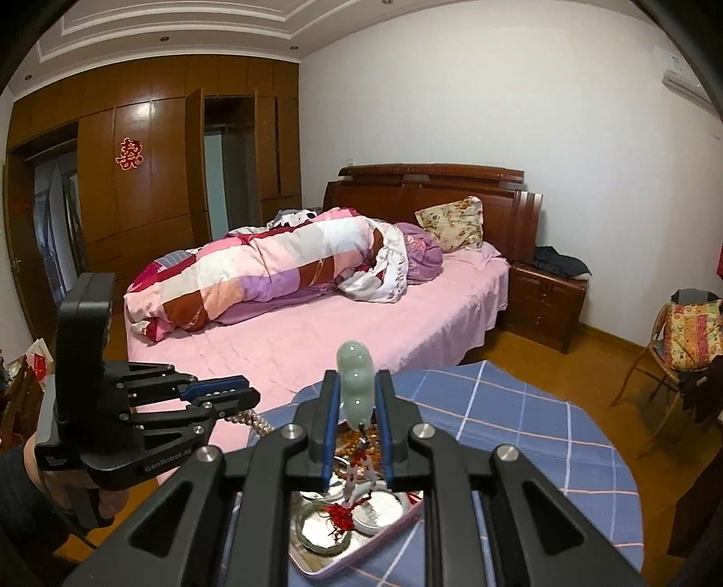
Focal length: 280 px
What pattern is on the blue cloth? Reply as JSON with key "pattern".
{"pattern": "plaid"}
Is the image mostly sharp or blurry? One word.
Sharp
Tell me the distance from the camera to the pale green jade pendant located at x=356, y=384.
0.12 m
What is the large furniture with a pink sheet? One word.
Bed
